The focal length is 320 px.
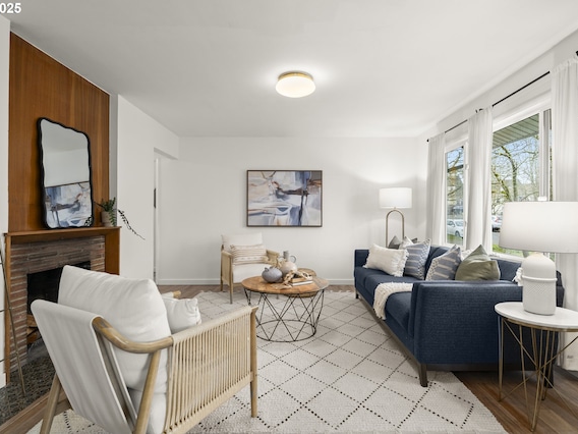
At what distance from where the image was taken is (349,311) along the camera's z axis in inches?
156

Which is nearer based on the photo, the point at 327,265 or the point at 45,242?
the point at 45,242

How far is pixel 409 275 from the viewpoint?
3.85m

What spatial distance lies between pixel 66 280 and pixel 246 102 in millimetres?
2978

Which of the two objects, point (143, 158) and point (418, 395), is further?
point (143, 158)

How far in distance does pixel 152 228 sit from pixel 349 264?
3206 millimetres

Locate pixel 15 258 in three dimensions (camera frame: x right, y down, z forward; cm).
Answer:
(-211, 32, 256)

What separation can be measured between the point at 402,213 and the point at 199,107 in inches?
144

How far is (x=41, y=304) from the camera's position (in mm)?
1400

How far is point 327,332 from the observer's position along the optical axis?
326 cm

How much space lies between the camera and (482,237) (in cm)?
336

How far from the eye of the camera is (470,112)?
3770 millimetres

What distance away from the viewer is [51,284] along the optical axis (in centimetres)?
318

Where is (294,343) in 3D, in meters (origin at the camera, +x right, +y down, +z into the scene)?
(0.05, 1.18, 2.98)

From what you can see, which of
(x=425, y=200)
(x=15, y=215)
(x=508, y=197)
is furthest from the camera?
(x=425, y=200)

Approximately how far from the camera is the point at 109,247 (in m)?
3.68

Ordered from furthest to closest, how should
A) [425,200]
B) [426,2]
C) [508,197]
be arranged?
[425,200] → [508,197] → [426,2]

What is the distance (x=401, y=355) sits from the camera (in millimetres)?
2713

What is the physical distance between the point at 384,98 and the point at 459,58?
1.05m

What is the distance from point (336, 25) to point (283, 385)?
2.59 metres

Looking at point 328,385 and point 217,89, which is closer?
point 328,385

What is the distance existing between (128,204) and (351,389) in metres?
3.27

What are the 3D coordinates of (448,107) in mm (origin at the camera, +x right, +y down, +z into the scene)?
(2035, -1395, 4028)
